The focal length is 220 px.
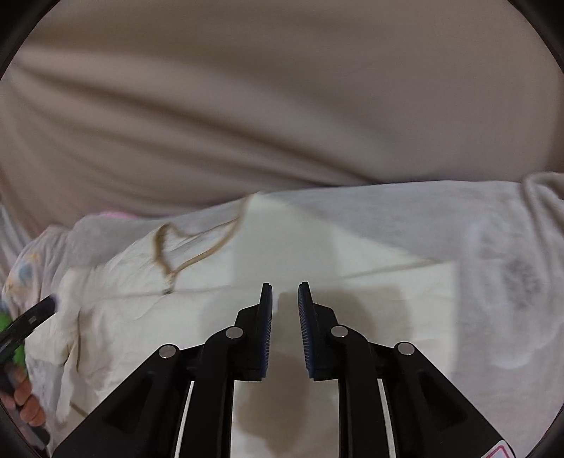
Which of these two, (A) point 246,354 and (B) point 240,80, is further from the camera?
(B) point 240,80

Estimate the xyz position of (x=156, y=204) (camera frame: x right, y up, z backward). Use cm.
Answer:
(-22.6, 5.0, -33.3)

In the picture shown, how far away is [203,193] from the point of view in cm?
29.9

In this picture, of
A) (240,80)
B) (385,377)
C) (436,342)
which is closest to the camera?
(385,377)

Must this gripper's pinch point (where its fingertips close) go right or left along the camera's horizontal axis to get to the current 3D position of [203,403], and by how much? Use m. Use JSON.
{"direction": "left", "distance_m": 0.025}

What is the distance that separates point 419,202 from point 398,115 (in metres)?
0.105

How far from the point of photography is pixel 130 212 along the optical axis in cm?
35.9

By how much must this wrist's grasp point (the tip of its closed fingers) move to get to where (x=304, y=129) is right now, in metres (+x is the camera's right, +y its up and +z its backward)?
(0.019, 0.144, -0.076)

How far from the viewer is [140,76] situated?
141 mm

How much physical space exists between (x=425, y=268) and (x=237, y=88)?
24.8cm

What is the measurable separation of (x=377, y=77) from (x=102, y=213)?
0.546 m

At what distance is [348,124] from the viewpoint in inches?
7.66

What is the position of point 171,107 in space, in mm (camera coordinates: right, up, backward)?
(-121, 134, -181)

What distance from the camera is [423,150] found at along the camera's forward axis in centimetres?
20.2

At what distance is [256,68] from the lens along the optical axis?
0.152 metres

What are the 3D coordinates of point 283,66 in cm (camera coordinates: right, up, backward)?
(-0.2, 14.6, -14.9)

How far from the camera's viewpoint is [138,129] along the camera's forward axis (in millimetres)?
200

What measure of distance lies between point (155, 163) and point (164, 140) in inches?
1.89

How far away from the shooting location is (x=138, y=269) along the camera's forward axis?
0.244m

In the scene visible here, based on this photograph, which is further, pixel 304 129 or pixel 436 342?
pixel 304 129

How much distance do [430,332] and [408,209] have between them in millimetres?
139

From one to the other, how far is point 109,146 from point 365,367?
1.188ft

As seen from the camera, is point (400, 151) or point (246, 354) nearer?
point (246, 354)

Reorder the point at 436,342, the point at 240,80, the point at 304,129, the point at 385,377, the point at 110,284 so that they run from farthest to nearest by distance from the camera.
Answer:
the point at 110,284
the point at 304,129
the point at 240,80
the point at 436,342
the point at 385,377

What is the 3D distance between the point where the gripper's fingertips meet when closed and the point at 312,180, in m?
0.174

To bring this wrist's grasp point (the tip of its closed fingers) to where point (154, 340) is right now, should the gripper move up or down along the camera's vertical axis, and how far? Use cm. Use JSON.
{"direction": "down", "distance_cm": 7.0}

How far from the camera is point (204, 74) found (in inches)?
6.05
